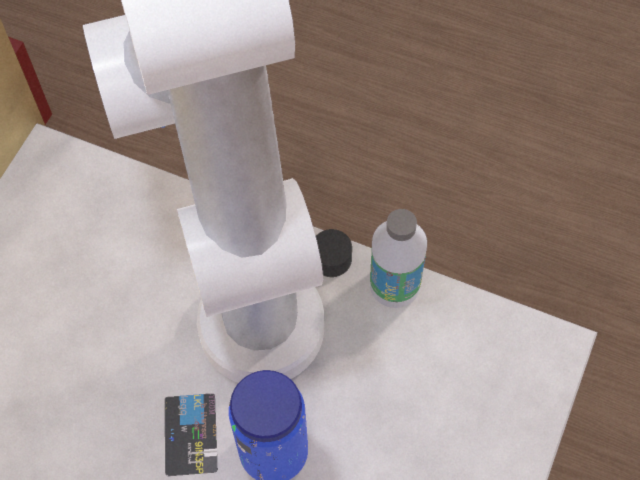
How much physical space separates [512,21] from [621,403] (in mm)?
814

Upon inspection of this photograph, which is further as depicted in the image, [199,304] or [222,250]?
[199,304]

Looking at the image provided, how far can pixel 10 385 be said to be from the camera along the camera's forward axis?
1184 millimetres

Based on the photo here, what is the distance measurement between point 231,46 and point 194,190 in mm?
189

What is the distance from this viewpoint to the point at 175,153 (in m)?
2.088

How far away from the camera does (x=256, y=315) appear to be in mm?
1082

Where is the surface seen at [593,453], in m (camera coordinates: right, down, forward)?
(0.447, 0.349, 1.809)

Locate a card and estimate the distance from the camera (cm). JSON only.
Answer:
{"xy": [190, 434], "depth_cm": 115.5}

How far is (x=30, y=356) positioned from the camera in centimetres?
119.9

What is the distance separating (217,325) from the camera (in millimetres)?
1175

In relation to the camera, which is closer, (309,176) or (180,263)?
(180,263)

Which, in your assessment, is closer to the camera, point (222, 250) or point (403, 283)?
point (222, 250)

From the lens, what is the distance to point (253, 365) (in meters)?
1.154

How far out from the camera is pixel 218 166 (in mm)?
897

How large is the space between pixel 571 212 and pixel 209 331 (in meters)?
1.034

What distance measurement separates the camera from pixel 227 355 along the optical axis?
115.9 centimetres

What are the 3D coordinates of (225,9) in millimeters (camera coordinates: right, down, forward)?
(-66, -162, 775)

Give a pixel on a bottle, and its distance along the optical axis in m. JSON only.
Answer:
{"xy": [397, 260], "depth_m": 1.126}

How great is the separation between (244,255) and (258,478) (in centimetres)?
26.3
